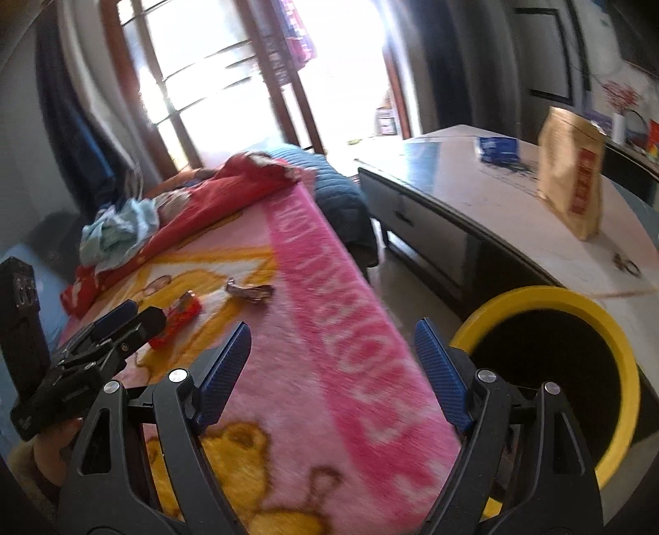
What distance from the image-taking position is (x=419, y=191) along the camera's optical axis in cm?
65.1

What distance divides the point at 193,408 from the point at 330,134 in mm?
2659

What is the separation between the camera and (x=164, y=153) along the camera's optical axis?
4.050 ft

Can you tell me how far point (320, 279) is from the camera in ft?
0.93

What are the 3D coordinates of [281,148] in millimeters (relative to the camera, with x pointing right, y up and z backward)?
(-260, 614, -1261)

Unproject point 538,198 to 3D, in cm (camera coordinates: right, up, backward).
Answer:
(53.8, 16.3, -47.5)

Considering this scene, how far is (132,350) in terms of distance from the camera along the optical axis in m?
0.12

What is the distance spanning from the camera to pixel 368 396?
172 millimetres

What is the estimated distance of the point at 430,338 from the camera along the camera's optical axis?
0.10 metres

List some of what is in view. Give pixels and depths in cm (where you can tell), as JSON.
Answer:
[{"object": "yellow bin", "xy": [577, 305]}, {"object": "tan paper bag", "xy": [571, 173]}, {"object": "red wrapper", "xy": [177, 319], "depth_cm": 27.4}]

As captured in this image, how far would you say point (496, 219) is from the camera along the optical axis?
47.1 cm

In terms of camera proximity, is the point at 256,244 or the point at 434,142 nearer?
the point at 256,244

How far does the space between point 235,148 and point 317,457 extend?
66.93 inches

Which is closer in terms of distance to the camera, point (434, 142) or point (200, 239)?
point (200, 239)

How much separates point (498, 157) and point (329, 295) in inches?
30.28

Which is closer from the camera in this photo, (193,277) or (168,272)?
(193,277)

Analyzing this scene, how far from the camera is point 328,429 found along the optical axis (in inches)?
6.25

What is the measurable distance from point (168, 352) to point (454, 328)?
2.730 ft
